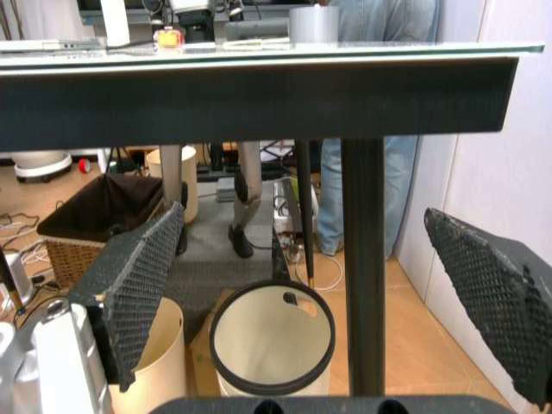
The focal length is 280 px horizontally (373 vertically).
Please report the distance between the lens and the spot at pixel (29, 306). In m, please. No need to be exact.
1.18

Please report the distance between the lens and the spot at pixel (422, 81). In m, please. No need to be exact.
0.18

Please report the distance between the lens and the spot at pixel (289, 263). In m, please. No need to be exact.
1.29

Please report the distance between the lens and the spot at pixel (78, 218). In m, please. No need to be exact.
1.11

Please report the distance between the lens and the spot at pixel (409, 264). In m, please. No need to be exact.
1.22

